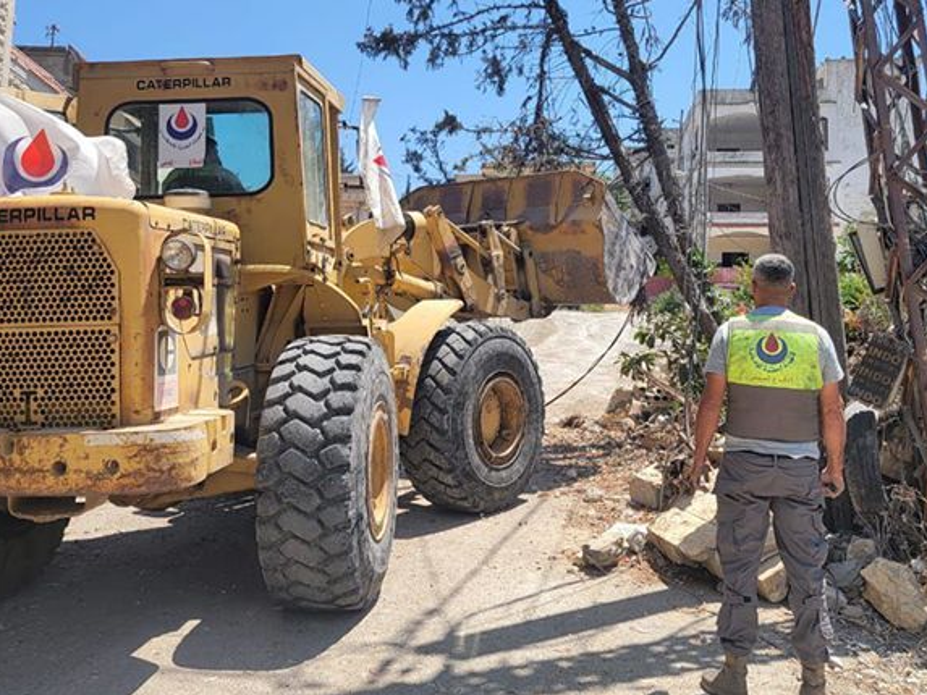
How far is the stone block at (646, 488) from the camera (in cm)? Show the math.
Edge pixels: (651, 465), (651, 510)
True span ~ 33.0 cm
Span in pixels = 510 - 465 = 45 px
Focal length ~ 830 px
Distance from the camera = focal length * true span / span in pixels = 830 * 33.0 / 45 = 608.7 cm
